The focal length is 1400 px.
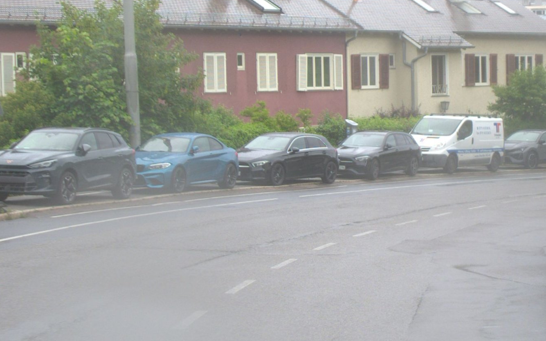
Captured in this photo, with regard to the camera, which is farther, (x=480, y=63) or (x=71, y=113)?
(x=480, y=63)

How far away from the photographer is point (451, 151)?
155 feet

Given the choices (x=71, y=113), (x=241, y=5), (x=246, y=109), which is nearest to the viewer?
(x=71, y=113)

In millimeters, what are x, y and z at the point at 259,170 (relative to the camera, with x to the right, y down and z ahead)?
(-353, 7, 37970)

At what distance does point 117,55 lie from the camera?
37980mm

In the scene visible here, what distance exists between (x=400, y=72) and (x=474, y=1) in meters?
8.66

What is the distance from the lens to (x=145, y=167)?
1251 inches

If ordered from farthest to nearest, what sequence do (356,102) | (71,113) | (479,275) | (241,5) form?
(356,102)
(241,5)
(71,113)
(479,275)

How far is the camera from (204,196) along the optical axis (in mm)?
33665

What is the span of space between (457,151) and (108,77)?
1461 cm

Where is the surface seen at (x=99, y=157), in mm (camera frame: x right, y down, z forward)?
(-3682, -273, 29708)

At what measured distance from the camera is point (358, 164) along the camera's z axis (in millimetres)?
42651

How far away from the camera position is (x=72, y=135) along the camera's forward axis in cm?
3022

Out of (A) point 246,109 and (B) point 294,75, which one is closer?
(A) point 246,109

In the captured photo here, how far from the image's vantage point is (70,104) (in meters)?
37.7

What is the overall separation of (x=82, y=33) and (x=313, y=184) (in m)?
7.67

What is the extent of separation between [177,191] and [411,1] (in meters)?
31.1

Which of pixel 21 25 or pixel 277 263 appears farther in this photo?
pixel 21 25

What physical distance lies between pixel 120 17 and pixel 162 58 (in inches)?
105

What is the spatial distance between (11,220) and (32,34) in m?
20.9

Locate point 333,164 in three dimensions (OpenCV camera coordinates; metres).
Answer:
(1.70, -0.18, 39.89)

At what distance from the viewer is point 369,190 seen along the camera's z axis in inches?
1498

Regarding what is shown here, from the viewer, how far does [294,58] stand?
55223 mm
